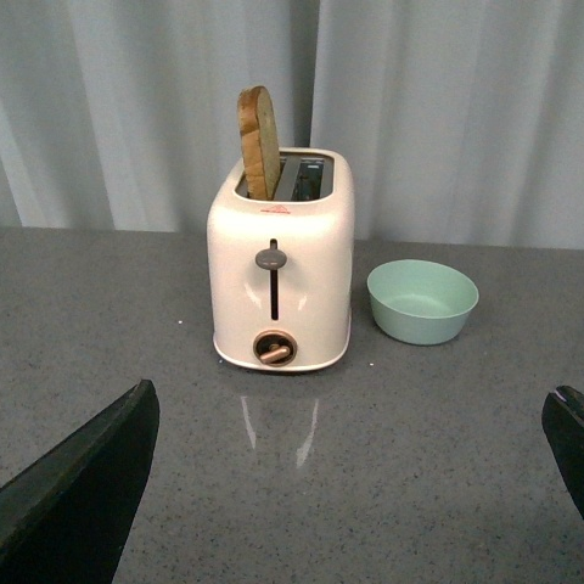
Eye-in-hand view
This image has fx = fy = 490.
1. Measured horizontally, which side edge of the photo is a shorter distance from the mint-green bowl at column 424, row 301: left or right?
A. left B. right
B. right
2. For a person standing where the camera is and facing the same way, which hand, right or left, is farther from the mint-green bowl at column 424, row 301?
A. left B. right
A. left
